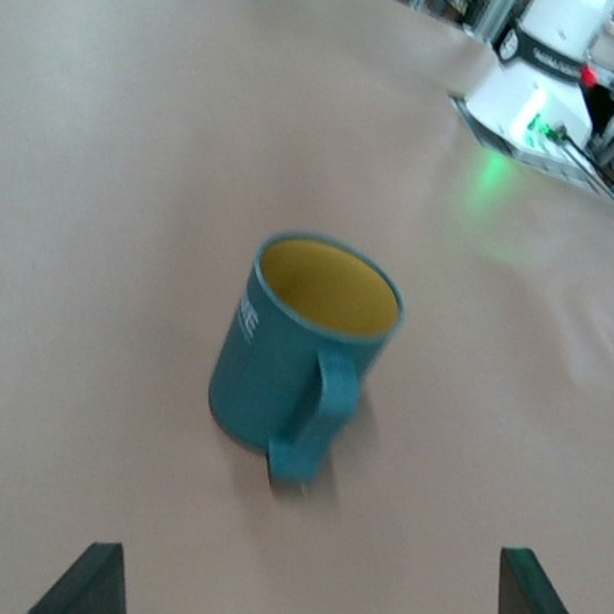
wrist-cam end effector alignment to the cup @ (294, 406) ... left 0.7 inches; up 0.2 inches
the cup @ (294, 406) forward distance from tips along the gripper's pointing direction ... 6.0 inches
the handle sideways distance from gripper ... left 0.7 inches
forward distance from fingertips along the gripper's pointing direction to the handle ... 5.8 inches
